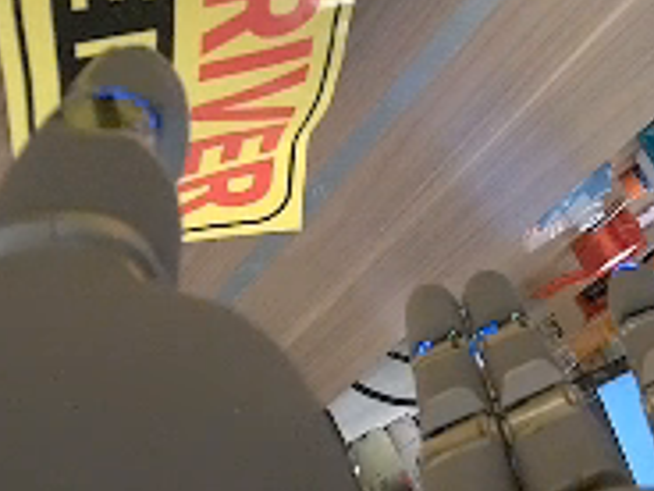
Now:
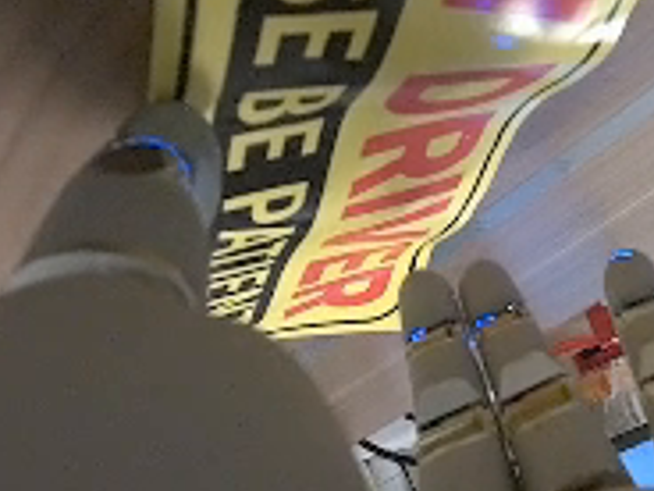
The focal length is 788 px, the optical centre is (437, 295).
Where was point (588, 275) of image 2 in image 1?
[527, 175]
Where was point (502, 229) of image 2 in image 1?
[411, 117]
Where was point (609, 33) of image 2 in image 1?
out of view
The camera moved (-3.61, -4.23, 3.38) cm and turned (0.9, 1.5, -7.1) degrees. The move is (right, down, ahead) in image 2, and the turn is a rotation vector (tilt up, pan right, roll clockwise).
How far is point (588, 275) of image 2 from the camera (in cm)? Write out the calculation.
Same point in image 1: (527, 175)
Lens distortion: small, but non-square pixels can throw off triangulation
Depth: about 45.6 cm
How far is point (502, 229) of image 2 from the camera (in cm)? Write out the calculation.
Same point in image 1: (411, 117)
Lens distortion: small, but non-square pixels can throw off triangulation
Depth: about 29.9 cm
